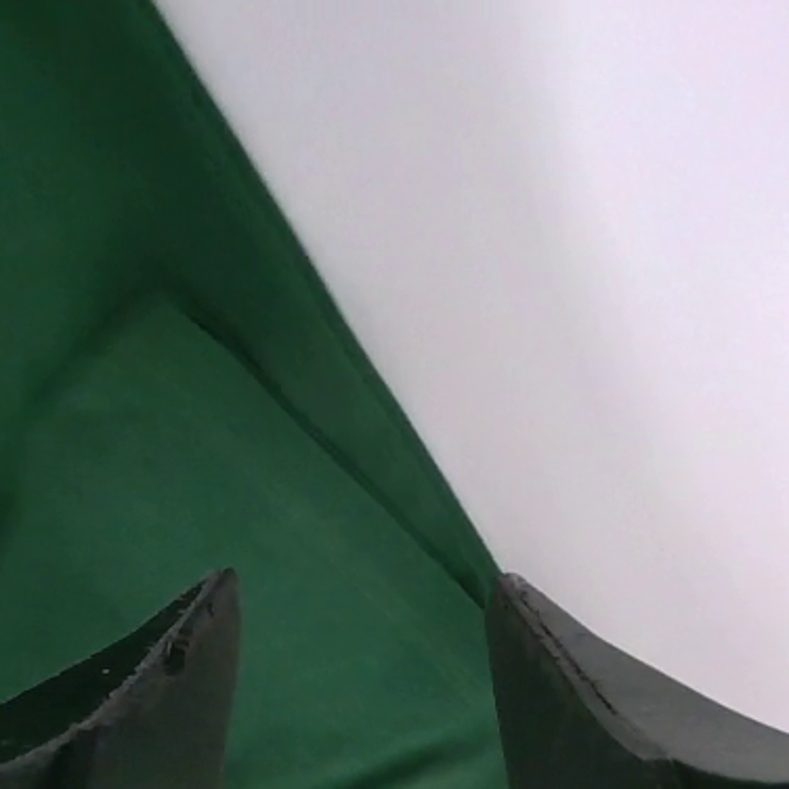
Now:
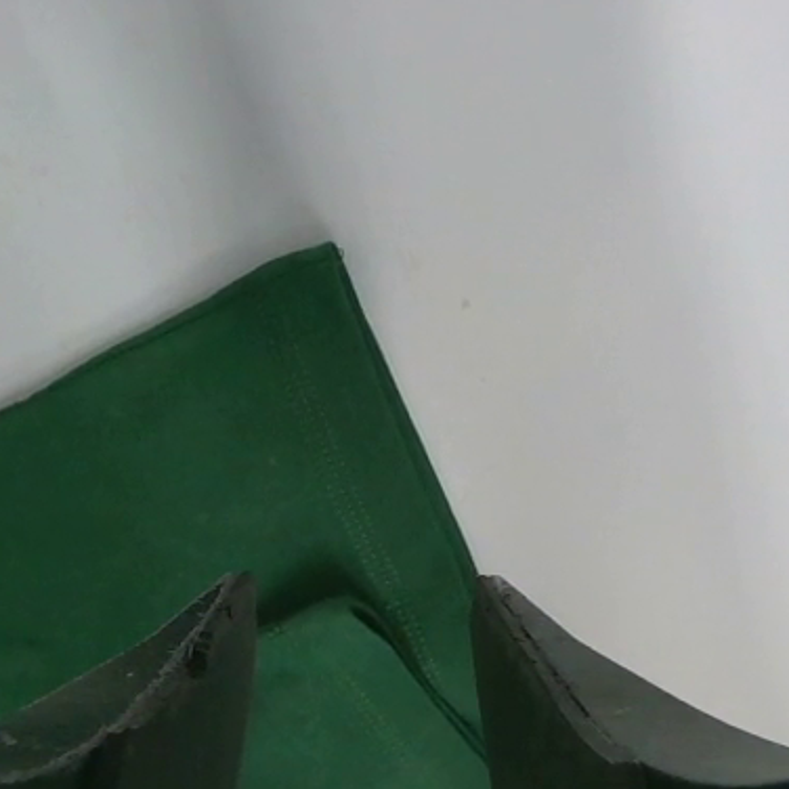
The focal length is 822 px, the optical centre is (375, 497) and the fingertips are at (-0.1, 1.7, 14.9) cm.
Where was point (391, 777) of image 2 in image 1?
[271, 525]
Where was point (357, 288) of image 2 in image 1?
out of view
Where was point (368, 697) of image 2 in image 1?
[221, 424]
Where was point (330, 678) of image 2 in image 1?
[174, 407]
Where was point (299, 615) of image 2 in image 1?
[122, 325]
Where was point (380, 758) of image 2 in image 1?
[251, 500]
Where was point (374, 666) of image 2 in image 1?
[218, 380]
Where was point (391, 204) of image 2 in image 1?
out of view
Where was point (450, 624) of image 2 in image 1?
[308, 349]
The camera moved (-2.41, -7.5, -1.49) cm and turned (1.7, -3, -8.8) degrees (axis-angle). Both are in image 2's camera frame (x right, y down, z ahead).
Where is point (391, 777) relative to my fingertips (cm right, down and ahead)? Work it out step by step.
In image 1: (271, 525)
Lens distortion: small
With the camera's turn undone = (271, 525) rotated by (-1.7, 3, 8.8) degrees = (309, 536)
Shift in y = 536 − 777 = -241 px
Pixels from centre = 536 − 497 = 39 px
Depth = (focal length × move down − pixels from centre × move ahead) ÷ shift = (822 × (-7.5) − 39 × (-1.49)) ÷ (-241) = (-6165 − (-58.11)) ÷ (-241) = -6106.89 ÷ (-241) = 25.3 cm
Right of the camera = (x − centre x) × depth ÷ focal length = (391 − 375) × 25.3 ÷ 822 = 0.5 cm
Down from the camera = (y − centre y) × depth ÷ focal length = (777 − 497) × 25.3 ÷ 822 = 8.6 cm
Offset = (right, down, depth) − fingertips = (0.5, 8.6, 25.3) − (-0.1, 1.7, 14.9) = (0.6, 6.9, 10.4) cm
Is that point where the fingertips would close? no
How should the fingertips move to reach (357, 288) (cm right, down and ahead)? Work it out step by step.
In image 1: out of view, so can't triangulate
Depth by eye ≈ 19.9 cm
Right of the camera = (x − centre x) × depth ÷ focal length = (357 − 375) × 19.9 ÷ 822 = -0.4 cm
Down from the camera = (y − centre y) × depth ÷ focal length = (288 − 497) × 19.9 ÷ 822 = -5.1 cm
Offset = (right, down, depth) − fingertips = (-0.4, -5.1, 19.9) − (-0.1, 1.7, 14.9) = (-0.3, -6.8, 5.0) cm
Is that point where the fingertips would close? no
